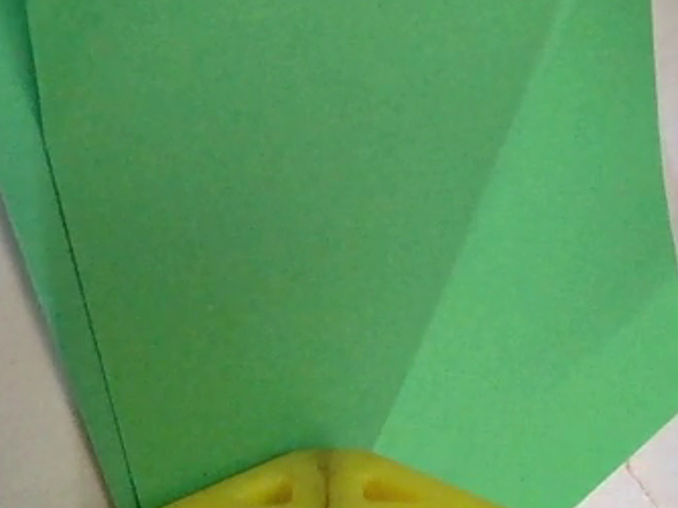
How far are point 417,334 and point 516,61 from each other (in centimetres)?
3.6

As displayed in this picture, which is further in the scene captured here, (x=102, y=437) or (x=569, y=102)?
(x=569, y=102)

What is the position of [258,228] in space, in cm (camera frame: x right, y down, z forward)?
(-0.8, -0.3, 8.1)

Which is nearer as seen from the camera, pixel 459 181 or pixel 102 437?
pixel 102 437

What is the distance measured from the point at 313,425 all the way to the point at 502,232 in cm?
3.6

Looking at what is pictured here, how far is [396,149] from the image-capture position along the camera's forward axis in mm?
91

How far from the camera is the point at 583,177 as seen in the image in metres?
0.12

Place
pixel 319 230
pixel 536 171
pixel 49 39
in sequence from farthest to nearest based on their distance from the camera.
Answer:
pixel 536 171 > pixel 319 230 > pixel 49 39

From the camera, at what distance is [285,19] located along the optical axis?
77 millimetres

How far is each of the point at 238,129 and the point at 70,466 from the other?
3.5cm

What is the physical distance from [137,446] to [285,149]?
3.3cm

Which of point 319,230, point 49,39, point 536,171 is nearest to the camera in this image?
point 49,39

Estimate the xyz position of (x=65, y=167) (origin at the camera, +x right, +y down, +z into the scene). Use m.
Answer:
(-0.023, -0.007, 0.066)

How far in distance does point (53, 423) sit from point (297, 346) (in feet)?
0.09

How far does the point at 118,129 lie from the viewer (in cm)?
6.8

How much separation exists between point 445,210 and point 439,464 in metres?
0.04

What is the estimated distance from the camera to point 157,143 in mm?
71

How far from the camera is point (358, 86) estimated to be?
85 millimetres

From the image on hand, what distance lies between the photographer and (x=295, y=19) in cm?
7.8

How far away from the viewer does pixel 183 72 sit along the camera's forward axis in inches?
2.80

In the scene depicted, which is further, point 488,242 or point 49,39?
point 488,242

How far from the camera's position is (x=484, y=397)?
0.11m

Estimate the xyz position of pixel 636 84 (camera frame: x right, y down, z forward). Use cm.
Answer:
(4.5, -2.6, 12.0)
